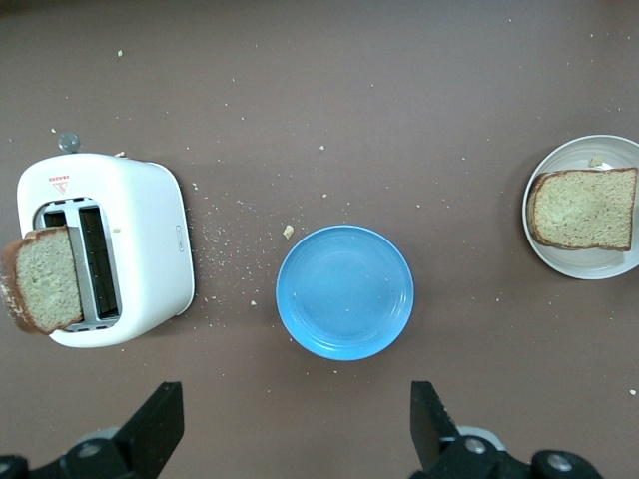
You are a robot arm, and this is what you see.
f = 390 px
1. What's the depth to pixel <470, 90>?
approx. 21.3 inches
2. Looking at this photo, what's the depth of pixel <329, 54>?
approx. 21.5 inches
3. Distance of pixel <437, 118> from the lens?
approx. 21.5 inches
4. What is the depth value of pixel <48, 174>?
approx. 16.5 inches
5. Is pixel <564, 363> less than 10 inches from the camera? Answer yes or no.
no
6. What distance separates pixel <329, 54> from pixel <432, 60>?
approx. 5.7 inches
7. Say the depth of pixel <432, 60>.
approx. 21.3 inches
